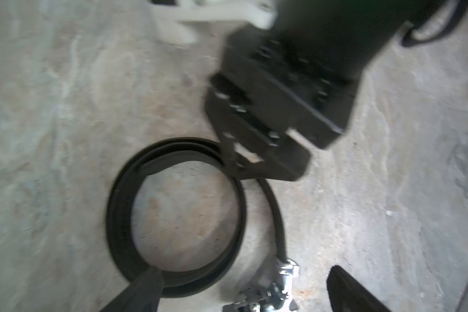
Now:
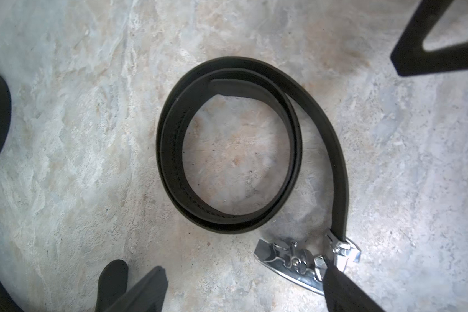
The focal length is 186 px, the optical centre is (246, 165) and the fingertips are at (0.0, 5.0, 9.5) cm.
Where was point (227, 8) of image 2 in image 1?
[169, 100]
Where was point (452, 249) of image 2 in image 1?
[371, 258]
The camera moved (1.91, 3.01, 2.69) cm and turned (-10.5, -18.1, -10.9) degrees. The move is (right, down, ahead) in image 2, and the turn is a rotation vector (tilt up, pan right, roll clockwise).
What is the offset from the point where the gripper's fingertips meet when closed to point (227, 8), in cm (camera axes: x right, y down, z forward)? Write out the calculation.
In image 1: (169, 100)
Lens distortion: small, but non-square pixels can throw off triangulation
Depth by eye ≈ 19.8 cm
Right of the camera ≈ -2.1 cm
Down from the camera ≈ -15.6 cm
From the fingertips = (right, down, depth) - fingertips = (-2.1, -15.6, 19.8) - (0.0, 5.0, 9.5) = (-2.1, -20.6, 10.3) cm
Between the fingers? no
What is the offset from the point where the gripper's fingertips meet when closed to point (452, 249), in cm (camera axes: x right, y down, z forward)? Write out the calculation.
In image 1: (371, 258)
Lens distortion: small
Without the rotation = (371, 258) rotated by (10.5, 18.1, 10.9) degrees = (439, 270)
Parallax in y = 270 - 249 = 21 px
Pixels from centre = 270 - 165 = 105 px
Depth = (focal length × move down - pixels from centre × move ahead) / parallax = (186 × 3.01 - 105 × 2.69) / 21 = (559.86 - 282.45) / 21 = 277.41 / 21 = 13.2 cm
Right of the camera ≈ 14.7 cm
Down from the camera ≈ 5.6 cm
From the fingertips = (right, down, depth) - fingertips = (14.7, 5.6, 13.2) - (0.0, 5.0, 9.5) = (14.7, 0.6, 3.7) cm
Between the fingers? no
